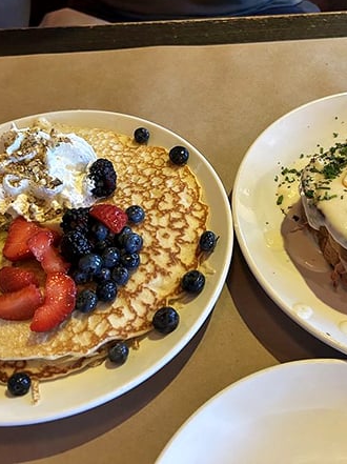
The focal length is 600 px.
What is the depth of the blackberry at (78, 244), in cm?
43.7
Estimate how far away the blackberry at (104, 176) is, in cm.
49.2
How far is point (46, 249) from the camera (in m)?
0.441
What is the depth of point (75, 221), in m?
0.456
